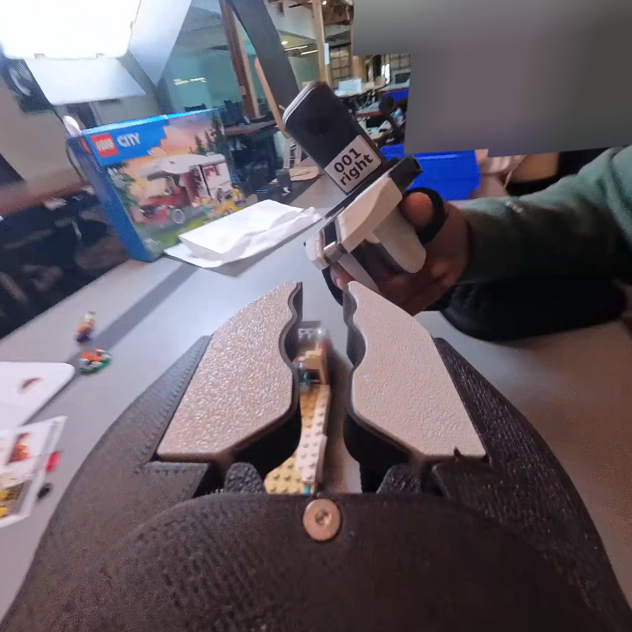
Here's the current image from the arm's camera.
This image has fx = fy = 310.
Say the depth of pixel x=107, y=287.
Relative to the camera, pixel x=107, y=287 sits at a depth of 54.9 cm.
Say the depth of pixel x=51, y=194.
Relative to the camera, pixel x=51, y=194 sits at a depth of 142.9 cm.
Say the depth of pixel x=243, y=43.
Relative to the camera, pixel x=243, y=43 sits at a depth of 454.2 cm.
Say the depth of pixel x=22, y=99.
Relative to the camera, pixel x=22, y=99 sits at a depth of 328.8 cm.
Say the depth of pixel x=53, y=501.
Relative to the camera, pixel x=53, y=501 sits at a depth of 25.1 cm.
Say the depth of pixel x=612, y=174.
Relative to the camera, pixel x=612, y=174 sits at a depth of 27.9 cm.
